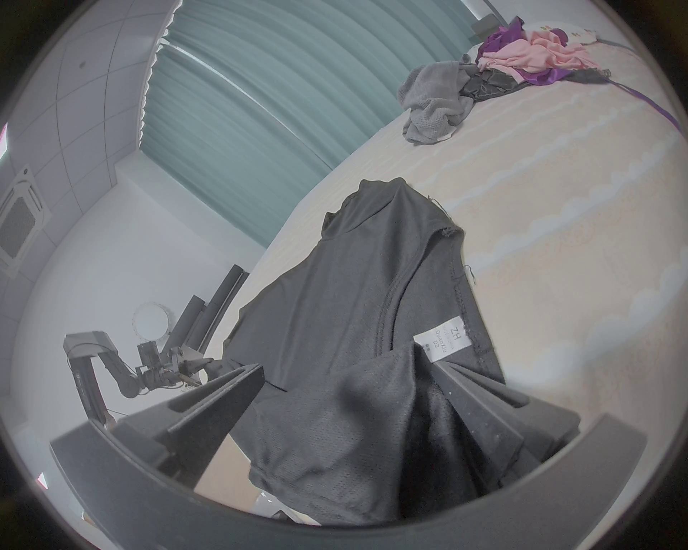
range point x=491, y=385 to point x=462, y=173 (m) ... 0.210
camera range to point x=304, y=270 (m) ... 0.338
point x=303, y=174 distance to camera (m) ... 1.609
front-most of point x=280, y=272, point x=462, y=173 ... point x=462, y=173
